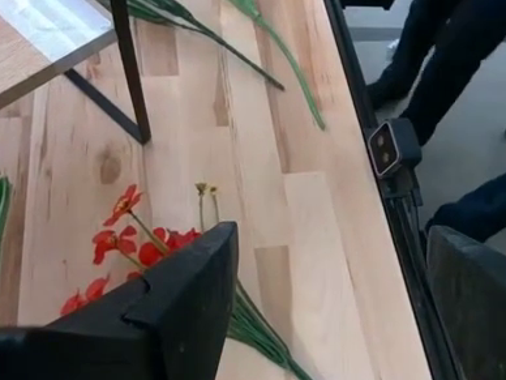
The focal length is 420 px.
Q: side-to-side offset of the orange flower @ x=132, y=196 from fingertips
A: 0.137 metres to the left.
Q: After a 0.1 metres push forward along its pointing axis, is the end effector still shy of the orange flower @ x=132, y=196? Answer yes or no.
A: Yes.
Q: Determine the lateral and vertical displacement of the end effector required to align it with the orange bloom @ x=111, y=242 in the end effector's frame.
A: 0.144 metres to the left / 0.090 metres down.
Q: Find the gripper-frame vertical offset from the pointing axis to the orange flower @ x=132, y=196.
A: 0.068 metres down.
